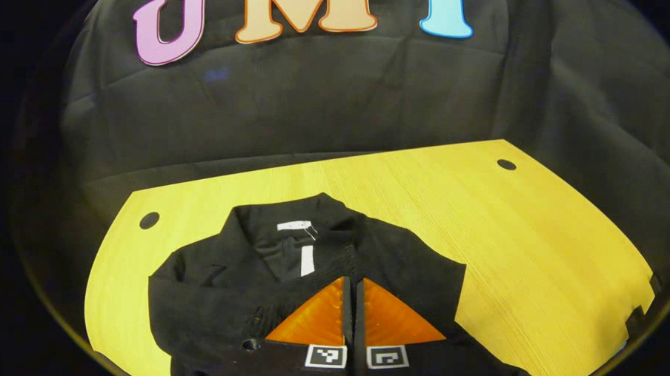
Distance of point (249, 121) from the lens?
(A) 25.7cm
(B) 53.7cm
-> (B) 53.7cm
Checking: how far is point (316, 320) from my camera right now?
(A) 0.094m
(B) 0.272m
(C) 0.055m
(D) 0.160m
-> (A) 0.094m
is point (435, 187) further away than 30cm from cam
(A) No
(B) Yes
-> (B) Yes
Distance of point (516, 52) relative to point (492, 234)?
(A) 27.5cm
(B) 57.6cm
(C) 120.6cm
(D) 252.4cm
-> (B) 57.6cm
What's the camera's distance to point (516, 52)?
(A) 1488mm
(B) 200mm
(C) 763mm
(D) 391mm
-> (D) 391mm
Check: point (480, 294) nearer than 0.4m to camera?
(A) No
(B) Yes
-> (B) Yes
